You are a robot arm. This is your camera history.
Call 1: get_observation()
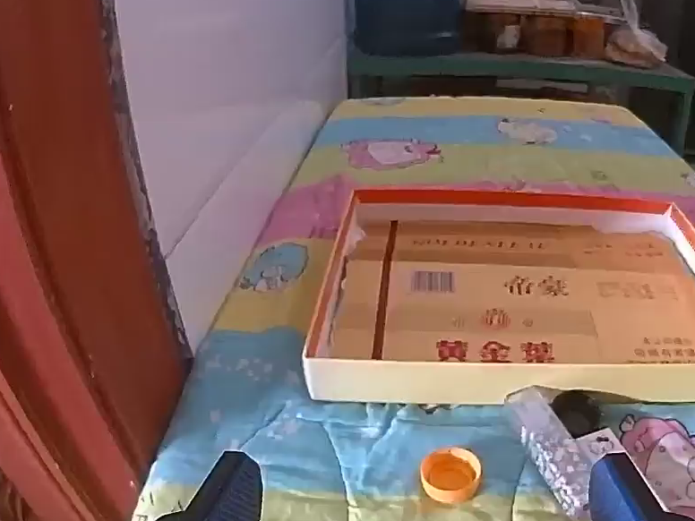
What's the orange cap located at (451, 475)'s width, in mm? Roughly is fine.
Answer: about 32 mm
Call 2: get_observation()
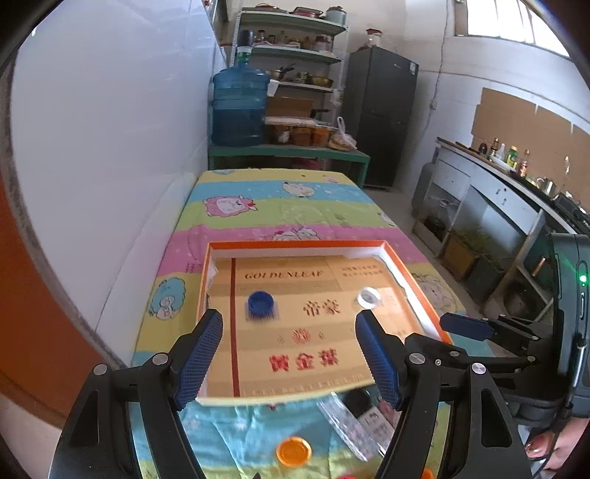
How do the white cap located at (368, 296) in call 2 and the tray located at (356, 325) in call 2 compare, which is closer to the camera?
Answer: the tray
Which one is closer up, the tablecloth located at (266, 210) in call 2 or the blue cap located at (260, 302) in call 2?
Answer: the blue cap
